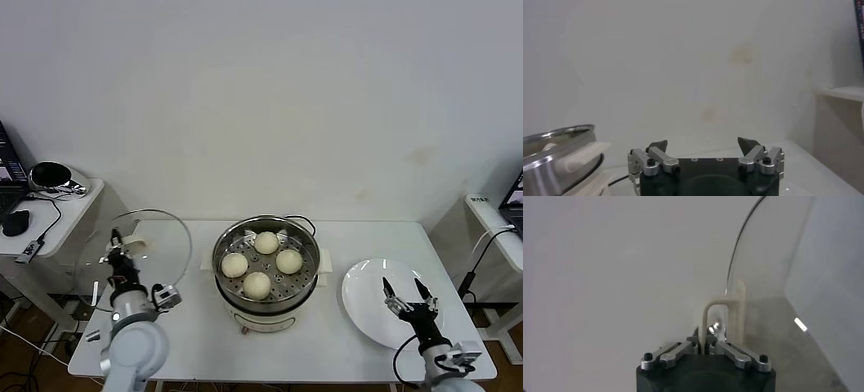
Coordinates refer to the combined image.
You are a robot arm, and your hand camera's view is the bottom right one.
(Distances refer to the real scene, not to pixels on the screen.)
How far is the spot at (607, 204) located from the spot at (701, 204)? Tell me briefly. Estimated: 24.8 cm.
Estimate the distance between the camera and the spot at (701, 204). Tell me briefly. Close to 47.2 cm.
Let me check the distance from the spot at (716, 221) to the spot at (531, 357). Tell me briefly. roughly 71.0 cm
